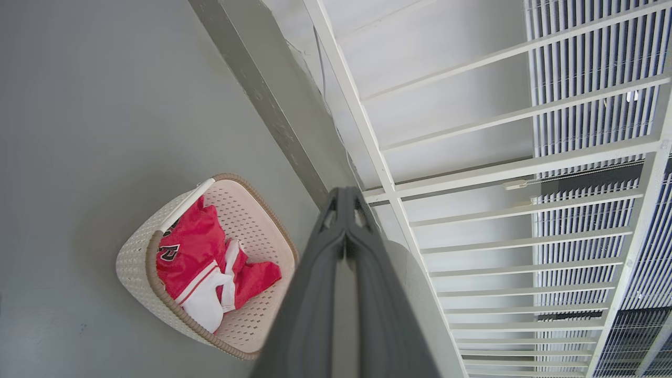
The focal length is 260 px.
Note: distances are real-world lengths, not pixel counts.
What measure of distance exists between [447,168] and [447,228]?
26.7 centimetres

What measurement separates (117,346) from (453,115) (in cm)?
111.5

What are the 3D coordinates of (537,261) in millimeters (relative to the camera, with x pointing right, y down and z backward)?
(836, 338, -1028)

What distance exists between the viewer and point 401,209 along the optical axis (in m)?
1.038

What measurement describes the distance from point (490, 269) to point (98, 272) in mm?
1326

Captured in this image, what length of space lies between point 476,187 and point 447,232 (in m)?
0.235

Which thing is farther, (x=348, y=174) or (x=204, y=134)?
(x=348, y=174)

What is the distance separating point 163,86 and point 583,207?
4.263 ft

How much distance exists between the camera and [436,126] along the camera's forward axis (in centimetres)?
103.0

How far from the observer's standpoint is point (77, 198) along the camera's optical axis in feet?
1.131

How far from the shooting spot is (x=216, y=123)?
598 mm

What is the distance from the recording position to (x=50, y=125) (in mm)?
330

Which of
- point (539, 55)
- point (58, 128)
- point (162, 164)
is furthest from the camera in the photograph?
point (539, 55)

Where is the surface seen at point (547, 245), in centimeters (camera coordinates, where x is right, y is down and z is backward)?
(83.1, 25.9, -97.5)

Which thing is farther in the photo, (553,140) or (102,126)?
(553,140)

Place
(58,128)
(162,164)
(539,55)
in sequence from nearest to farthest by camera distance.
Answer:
(58,128) → (162,164) → (539,55)

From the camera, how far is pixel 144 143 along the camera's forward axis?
1.457 ft

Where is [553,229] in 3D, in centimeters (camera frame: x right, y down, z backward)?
(82.7, 18.9, -94.4)

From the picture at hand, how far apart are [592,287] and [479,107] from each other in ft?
2.799

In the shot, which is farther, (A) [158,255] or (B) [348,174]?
(B) [348,174]

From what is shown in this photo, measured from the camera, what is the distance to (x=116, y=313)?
0.356m

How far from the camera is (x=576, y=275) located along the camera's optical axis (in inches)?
38.96

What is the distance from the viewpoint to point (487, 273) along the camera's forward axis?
1123 mm
